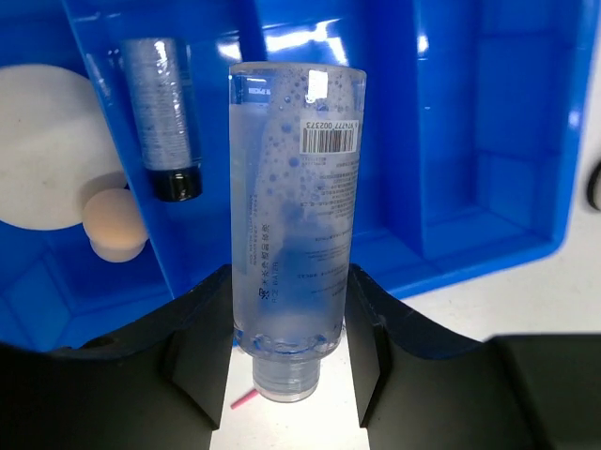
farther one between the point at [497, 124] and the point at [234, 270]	The point at [497, 124].
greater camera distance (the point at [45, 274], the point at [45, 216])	The point at [45, 274].
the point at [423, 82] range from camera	10.1in.
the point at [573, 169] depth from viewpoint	8.7in.
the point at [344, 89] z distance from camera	4.0in.
